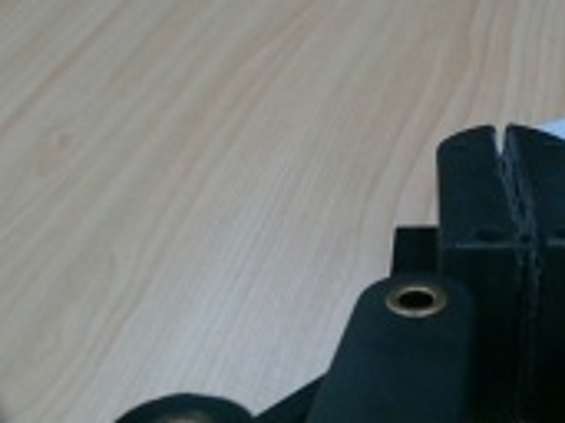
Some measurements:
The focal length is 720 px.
How far back from the lens is the point at (408, 186) in mm? No need to be exact. Tell me briefly.
Roughly 300 mm.
Camera distance of the point at (150, 365) in mm? No need to be exact. Tell me briefly.
275 mm from the camera.
Of the point at (444, 305) and the point at (437, 14), which one is farther from the camera? Tell me briefly.
Farther: the point at (437, 14)
Find the distance between the point at (61, 246) and the camera. [mm] No need to be exact. Tell me briefly.
About 327 mm.
Length of the straight line joining the point at (269, 127) and the point at (536, 266) in mm? No need to be exact. Answer in a sentence.
It's about 270 mm.
